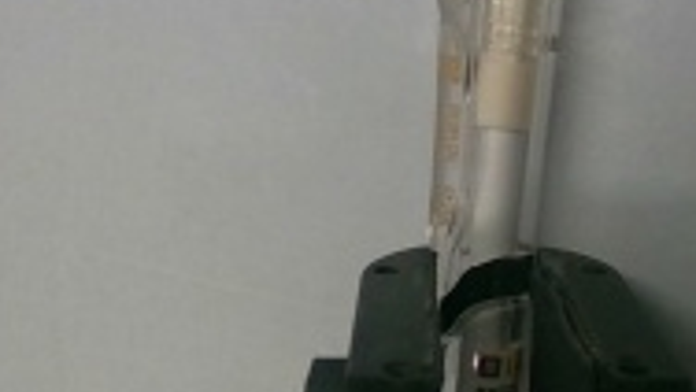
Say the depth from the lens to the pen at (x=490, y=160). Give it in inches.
About 4.1 in
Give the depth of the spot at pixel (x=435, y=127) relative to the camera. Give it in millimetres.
About 114 mm
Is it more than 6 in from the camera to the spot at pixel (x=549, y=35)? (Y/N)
N
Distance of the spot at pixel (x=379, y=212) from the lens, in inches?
About 4.8 in
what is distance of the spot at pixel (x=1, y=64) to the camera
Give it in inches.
About 6.6 in
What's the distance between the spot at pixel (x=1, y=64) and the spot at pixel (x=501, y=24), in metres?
About 0.109 m
